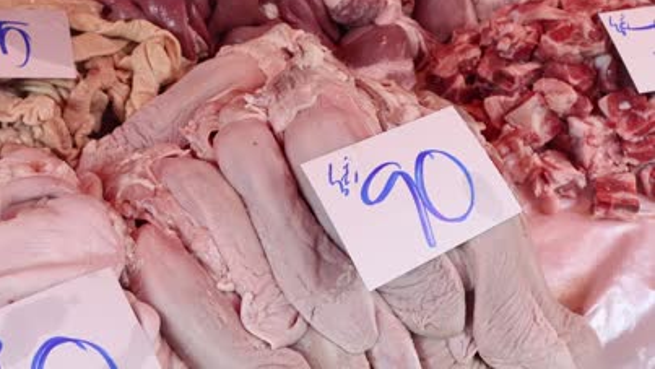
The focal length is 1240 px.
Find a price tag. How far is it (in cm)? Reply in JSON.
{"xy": [410, 194], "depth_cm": 76.8}
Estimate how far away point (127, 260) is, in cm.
75.2
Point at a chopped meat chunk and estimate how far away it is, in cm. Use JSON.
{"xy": [555, 181], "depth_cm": 97.8}
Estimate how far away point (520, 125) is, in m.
1.00
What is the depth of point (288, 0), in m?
1.05
